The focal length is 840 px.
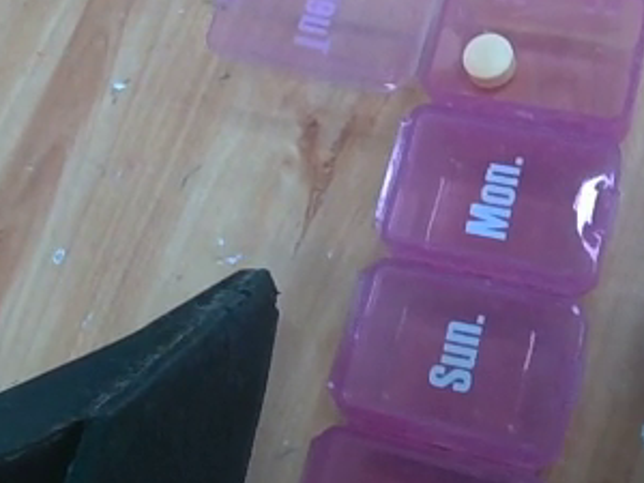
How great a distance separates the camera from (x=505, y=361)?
13.2 centimetres

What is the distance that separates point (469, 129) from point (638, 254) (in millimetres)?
41

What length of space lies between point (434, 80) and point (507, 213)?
37 mm

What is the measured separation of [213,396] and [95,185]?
8.5 cm

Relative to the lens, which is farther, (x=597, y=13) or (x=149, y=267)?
(x=149, y=267)

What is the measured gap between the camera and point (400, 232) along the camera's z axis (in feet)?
0.469

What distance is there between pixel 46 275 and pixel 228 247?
0.041 meters

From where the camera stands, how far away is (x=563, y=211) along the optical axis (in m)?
0.135

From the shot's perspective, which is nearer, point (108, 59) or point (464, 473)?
point (464, 473)

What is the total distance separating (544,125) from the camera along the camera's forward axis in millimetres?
139

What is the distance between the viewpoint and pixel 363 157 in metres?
0.173

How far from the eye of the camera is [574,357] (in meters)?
0.129

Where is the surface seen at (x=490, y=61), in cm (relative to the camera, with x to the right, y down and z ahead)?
(3.2, -3.5, 15.8)

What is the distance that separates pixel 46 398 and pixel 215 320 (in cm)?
3.2

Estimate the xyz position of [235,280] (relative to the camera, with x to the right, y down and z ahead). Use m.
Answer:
(-0.014, 0.006, 0.148)

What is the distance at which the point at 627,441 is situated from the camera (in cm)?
14.4

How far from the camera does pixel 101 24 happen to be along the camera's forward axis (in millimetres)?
203

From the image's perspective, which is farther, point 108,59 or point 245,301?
point 108,59

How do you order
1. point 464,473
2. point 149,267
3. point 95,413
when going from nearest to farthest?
point 95,413, point 464,473, point 149,267

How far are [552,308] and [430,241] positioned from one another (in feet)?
0.077

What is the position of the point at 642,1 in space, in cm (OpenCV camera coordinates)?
(5.6, -4.3, 13.9)

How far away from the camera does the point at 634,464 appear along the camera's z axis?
0.468ft

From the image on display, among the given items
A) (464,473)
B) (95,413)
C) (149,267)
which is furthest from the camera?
(149,267)
